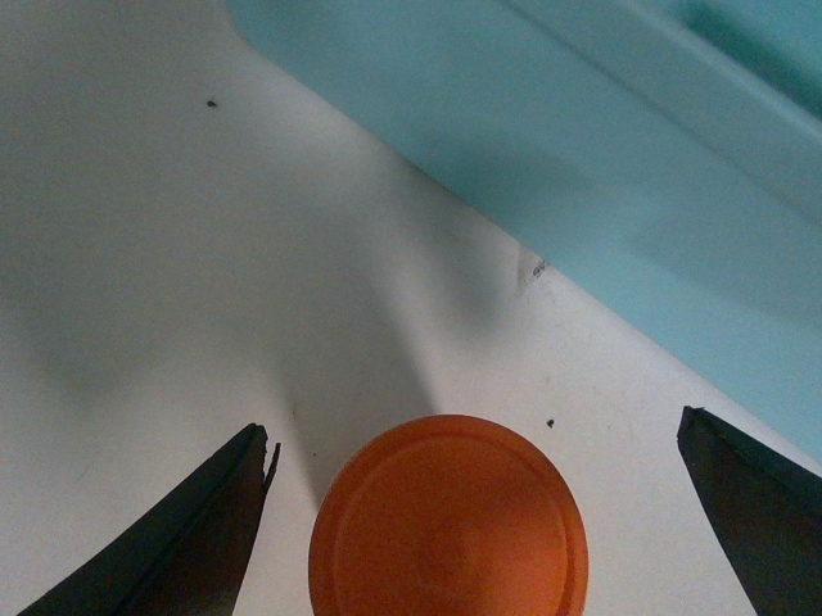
What distance is the orange cylinder located at (448, 526) from the robot's fingertips?
a. 37 millimeters b. 21 millimeters c. 65 millimeters
b
